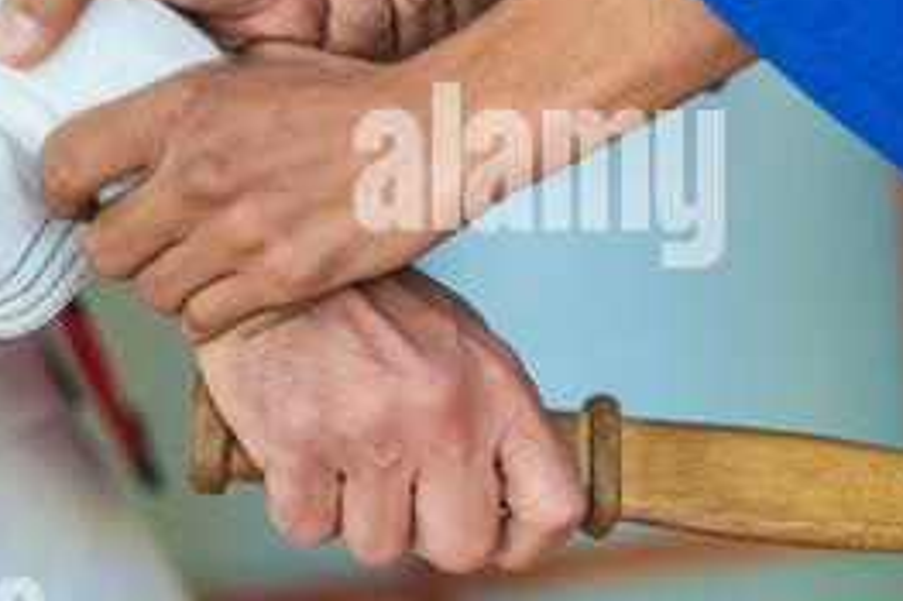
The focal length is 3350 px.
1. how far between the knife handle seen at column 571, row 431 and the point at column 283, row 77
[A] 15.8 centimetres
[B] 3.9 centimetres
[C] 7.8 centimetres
[A] 15.8 centimetres
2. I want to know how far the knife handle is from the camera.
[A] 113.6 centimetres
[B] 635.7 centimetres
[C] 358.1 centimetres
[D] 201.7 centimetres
[A] 113.6 centimetres
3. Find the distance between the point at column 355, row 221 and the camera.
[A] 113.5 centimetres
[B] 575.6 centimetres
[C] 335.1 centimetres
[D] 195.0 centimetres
[A] 113.5 centimetres
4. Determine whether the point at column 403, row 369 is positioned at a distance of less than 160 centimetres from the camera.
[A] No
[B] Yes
[B] Yes
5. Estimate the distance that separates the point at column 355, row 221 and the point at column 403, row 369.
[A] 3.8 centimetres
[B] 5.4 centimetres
[B] 5.4 centimetres
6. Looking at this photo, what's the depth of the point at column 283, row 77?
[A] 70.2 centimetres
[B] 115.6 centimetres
[B] 115.6 centimetres
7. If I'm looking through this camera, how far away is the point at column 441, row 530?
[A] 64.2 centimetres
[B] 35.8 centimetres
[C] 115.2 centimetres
[C] 115.2 centimetres
